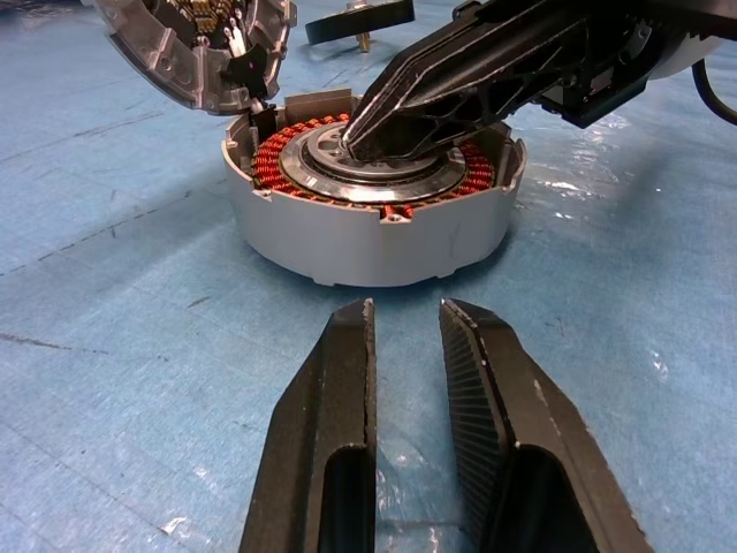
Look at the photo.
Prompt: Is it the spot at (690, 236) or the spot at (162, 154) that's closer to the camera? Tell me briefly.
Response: The spot at (690, 236), by the look of it.

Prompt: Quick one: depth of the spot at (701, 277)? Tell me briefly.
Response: 5.8in, roughly.

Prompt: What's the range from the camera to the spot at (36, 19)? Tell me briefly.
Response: Depth: 16.2in.

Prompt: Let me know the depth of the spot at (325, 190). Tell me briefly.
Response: Roughly 5.1in.

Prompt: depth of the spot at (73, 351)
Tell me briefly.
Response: It's about 4.6in away.

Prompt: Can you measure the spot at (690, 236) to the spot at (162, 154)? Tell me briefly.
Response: It comes to 8.6in.

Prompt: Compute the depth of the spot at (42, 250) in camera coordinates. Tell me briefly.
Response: I'd say 5.8in.

